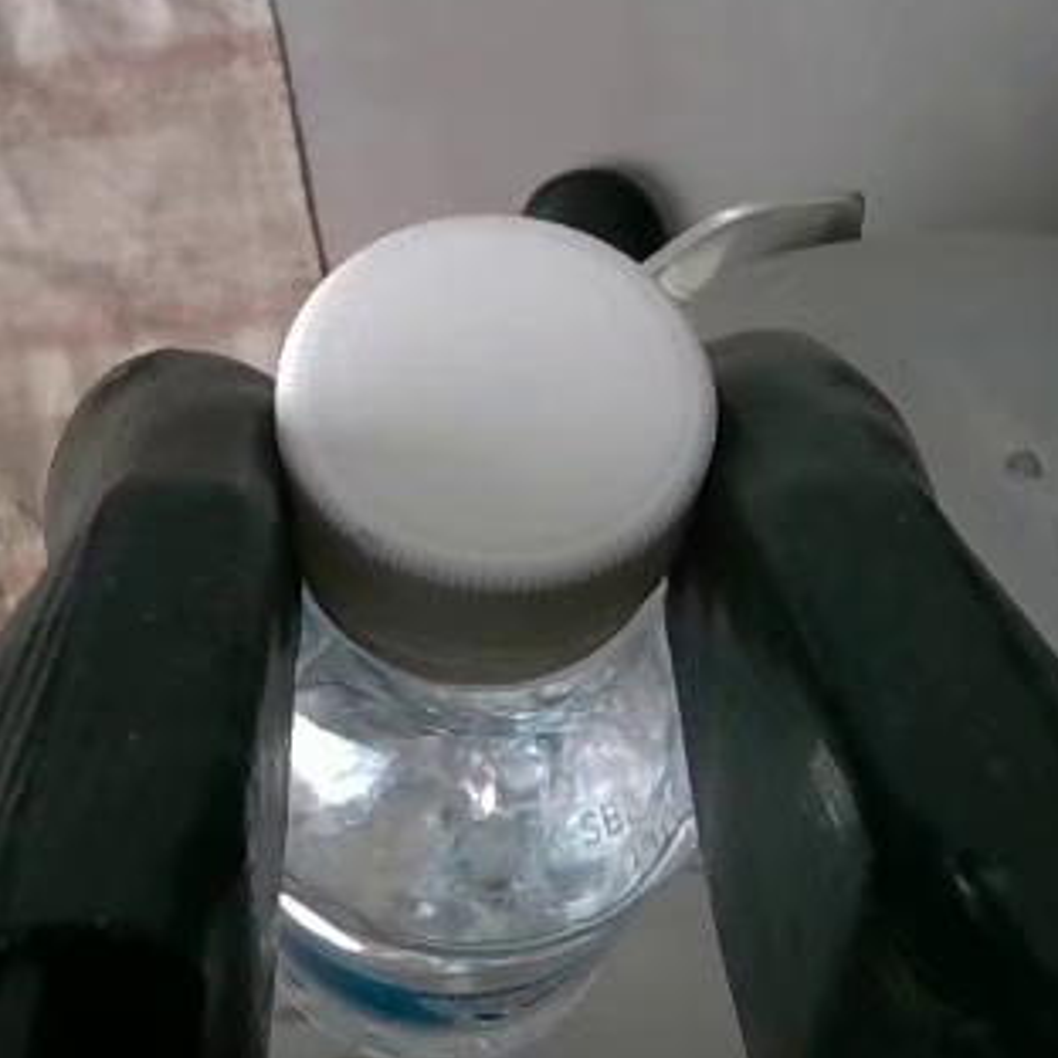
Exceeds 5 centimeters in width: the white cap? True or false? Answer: false
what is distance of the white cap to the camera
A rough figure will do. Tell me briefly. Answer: Looks like 8 centimeters.
